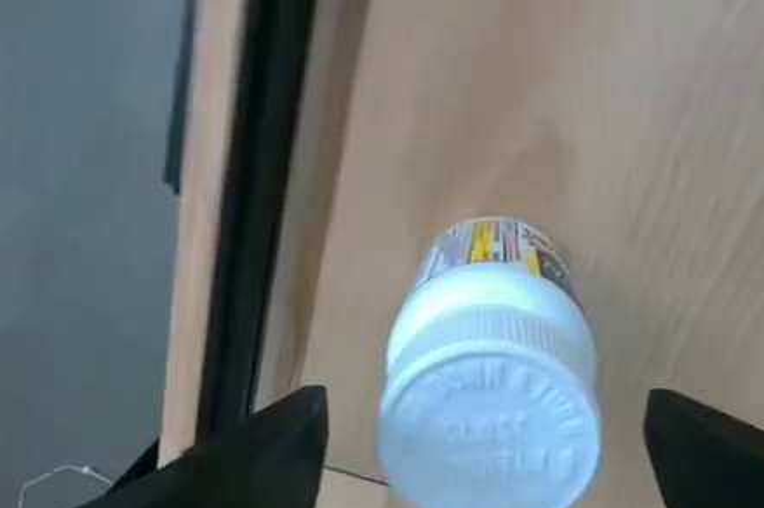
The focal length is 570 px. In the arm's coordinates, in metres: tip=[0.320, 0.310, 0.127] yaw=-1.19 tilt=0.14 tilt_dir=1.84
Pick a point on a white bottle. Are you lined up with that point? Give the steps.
White bottle: pixel (495, 404)
Where the gripper would land: (501, 392)
Gap right in the image ≈ -0.001 m
Gap up in the image ≈ -0.003 m
Image right, in the arm's axes = (cos(yaw), sin(yaw)) = (cos(-1.19), sin(-1.19)) = (0.372, -0.928)
Image up, in the arm's axes = (-sin(yaw), cos(yaw)) = (0.928, 0.372)
Move = gap right * image right + gap up * image up = -0.001 * (0.372, -0.928) + (-0.003) * (0.928, 0.372) = (-0.003, 0.000) m
New position = tip + move = (0.320, 0.310) + (-0.003, 0.000) = (0.317, 0.310) m
Distance to move = sqrt((-0.003)^2 + 0.000^2) = 0.003 m
Lined up (within 0.02 m)? 0.003 < 0.02, so yes
